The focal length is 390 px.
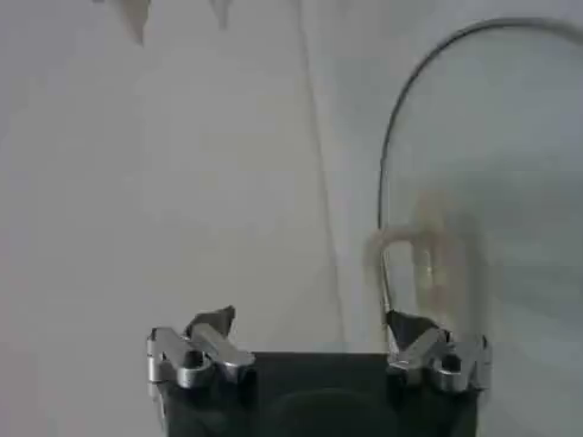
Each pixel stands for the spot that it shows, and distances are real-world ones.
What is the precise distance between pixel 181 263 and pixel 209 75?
0.274 meters

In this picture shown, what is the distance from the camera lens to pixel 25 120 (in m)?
0.529

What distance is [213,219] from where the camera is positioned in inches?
22.81

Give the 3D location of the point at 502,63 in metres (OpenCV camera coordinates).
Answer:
(0.106, -0.078, 0.195)

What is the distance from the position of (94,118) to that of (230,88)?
194mm

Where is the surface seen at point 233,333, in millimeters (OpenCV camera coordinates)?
(-89, 176, 602)

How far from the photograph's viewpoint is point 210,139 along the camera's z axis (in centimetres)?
56.6

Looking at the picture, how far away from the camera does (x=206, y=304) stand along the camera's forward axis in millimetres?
593

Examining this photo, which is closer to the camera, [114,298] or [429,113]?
[429,113]

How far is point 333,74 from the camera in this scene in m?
0.457

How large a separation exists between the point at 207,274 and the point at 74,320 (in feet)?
0.667

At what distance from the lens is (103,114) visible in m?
0.542

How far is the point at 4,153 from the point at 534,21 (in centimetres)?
61.6

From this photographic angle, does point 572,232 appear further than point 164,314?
No

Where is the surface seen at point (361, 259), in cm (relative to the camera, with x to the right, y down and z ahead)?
(8.7, 5.1, 48.6)

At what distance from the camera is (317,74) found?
0.525m

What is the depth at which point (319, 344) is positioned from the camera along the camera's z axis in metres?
0.621

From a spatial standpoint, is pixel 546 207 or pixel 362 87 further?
pixel 362 87

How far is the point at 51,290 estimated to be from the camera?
1.843 feet

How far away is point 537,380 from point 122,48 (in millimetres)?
585

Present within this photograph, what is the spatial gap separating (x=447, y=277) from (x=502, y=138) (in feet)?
0.397

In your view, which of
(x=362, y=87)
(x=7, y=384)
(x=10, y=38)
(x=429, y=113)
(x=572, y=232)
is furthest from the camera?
(x=7, y=384)

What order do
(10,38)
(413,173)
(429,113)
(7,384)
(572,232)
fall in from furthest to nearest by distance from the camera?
(7,384), (10,38), (413,173), (429,113), (572,232)
